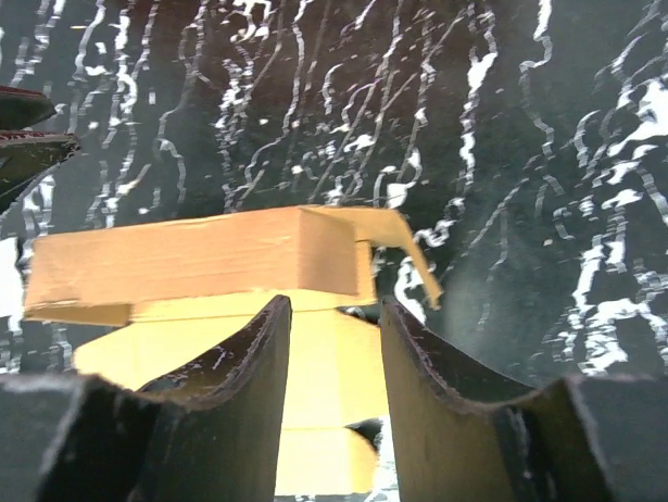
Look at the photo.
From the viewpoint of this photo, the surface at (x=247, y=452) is 76 millimetres away.
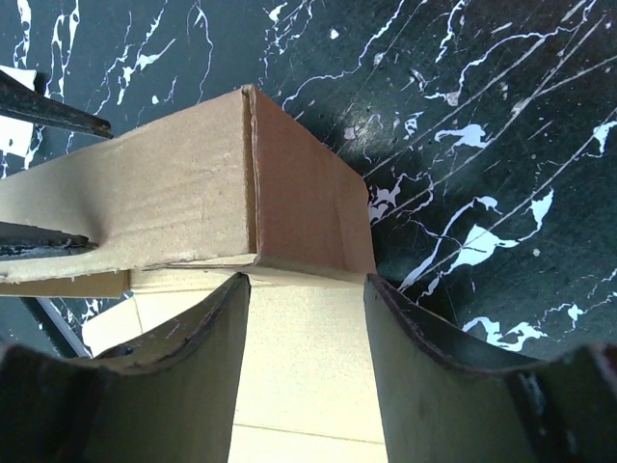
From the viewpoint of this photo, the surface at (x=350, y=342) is 197 millimetres away.
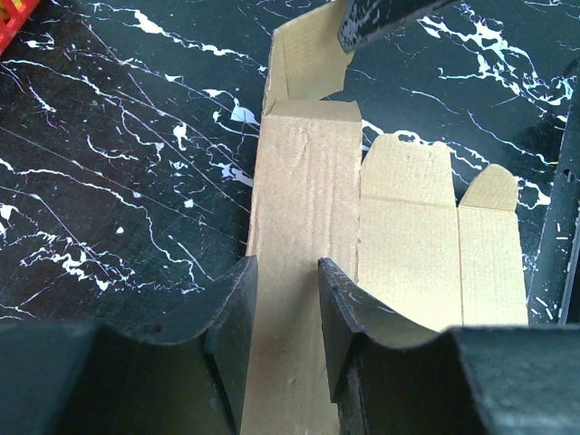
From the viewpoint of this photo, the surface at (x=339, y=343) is 102 millimetres away.
